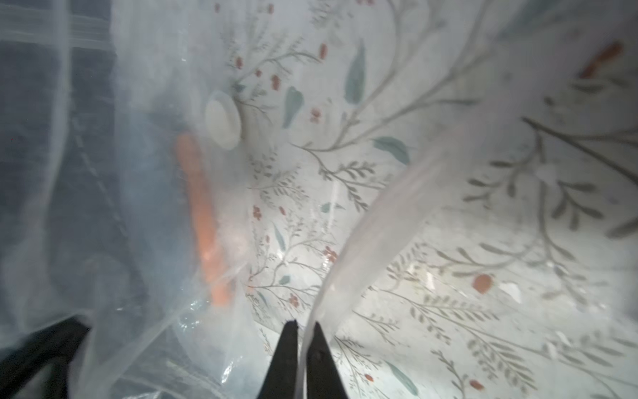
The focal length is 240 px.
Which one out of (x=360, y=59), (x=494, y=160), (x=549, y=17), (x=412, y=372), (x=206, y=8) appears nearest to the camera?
(x=549, y=17)

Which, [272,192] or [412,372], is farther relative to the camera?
[272,192]

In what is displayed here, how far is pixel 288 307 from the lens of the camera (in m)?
0.262

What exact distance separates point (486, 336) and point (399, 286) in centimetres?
4.7

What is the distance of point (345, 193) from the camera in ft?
0.556

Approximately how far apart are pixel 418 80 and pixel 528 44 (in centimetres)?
3.9

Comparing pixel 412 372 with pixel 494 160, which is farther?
pixel 412 372

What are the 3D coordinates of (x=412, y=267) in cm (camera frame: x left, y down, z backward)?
(-5.6, 3.8, -14.9)

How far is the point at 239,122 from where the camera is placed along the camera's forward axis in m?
0.238

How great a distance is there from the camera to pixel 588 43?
0.084 m

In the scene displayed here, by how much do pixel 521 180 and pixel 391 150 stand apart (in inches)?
2.26

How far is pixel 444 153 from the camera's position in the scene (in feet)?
0.396

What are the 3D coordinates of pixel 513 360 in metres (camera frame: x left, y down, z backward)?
(-0.095, 0.073, -0.124)

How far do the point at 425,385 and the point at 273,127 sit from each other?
0.208 meters

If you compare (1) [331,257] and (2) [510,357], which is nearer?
(2) [510,357]

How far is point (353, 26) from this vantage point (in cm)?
13.4

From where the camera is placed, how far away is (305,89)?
17.0 centimetres

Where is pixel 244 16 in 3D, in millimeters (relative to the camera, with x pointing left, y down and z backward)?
(62, -140, -193)

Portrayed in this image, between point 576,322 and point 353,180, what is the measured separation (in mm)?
115

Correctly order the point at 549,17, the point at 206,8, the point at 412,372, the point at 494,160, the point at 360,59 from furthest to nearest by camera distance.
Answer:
the point at 206,8
the point at 412,372
the point at 360,59
the point at 494,160
the point at 549,17

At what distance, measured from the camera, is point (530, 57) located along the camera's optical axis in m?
0.093

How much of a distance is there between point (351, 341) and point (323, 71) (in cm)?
19.6

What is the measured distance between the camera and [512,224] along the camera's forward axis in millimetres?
110
